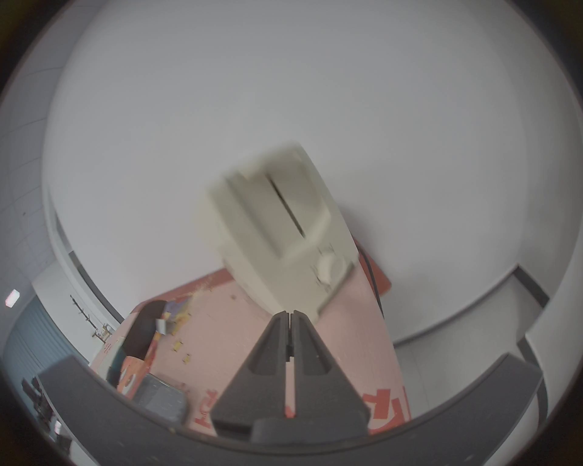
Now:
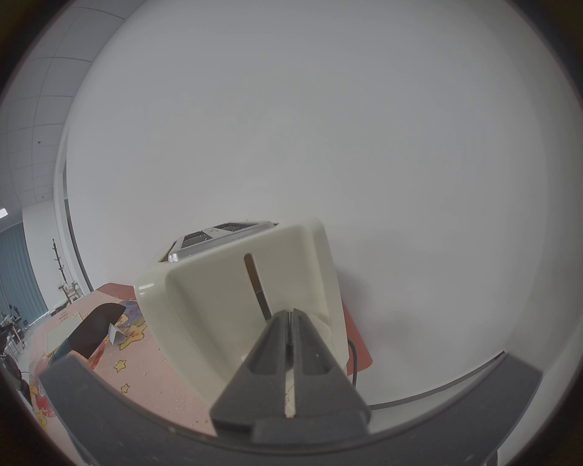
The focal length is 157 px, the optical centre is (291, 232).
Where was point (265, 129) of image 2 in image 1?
[241, 108]
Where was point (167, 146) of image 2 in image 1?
[159, 151]
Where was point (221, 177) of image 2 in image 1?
[216, 158]
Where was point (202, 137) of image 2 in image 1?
[189, 132]
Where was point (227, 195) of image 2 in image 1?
[226, 170]
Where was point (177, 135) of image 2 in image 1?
[165, 138]
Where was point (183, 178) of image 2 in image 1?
[183, 171]
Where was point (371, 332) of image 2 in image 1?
[381, 254]
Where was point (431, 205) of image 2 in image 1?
[395, 128]
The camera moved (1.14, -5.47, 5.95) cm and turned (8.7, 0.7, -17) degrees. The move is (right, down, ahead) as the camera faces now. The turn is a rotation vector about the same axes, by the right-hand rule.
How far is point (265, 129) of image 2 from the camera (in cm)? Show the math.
In image 1: (241, 108)
Lens distortion: too large to triangulate
Estimated depth ≈ 23.9 cm
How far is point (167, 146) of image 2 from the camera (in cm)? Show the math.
In image 1: (159, 151)
Lens distortion: too large to triangulate
Estimated depth ≈ 28.3 cm
